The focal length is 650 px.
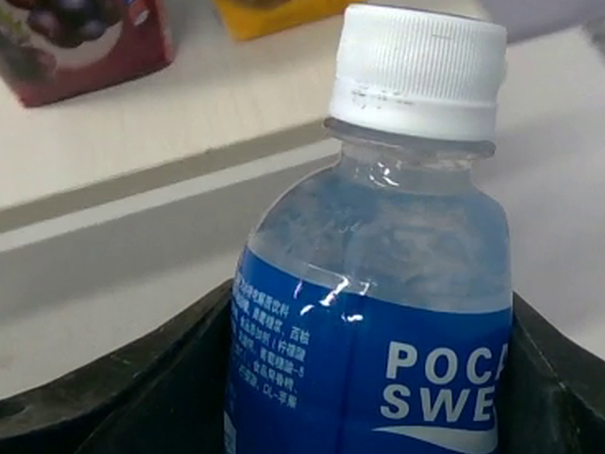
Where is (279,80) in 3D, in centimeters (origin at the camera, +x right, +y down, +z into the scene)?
(-1.0, -6.6, 29.5)

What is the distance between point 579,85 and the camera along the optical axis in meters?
0.712

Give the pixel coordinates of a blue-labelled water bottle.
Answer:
[375, 370]

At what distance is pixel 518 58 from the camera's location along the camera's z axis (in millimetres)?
743

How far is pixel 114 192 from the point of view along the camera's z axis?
28.8 centimetres

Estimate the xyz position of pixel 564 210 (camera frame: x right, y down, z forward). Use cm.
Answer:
(26.5, -1.7, 63.0)

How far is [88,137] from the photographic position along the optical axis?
0.961ft

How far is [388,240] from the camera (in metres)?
0.111

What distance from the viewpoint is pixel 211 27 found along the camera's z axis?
1.042 ft

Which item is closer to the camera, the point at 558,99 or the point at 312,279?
the point at 312,279

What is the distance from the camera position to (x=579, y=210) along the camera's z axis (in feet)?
2.060

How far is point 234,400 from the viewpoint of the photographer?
119 millimetres

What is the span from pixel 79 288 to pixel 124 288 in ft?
0.127

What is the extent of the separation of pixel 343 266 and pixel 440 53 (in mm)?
40

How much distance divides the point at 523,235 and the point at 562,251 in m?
0.041

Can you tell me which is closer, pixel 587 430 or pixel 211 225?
pixel 587 430

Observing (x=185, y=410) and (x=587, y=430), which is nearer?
(x=587, y=430)

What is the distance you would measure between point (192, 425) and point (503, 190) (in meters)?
0.594
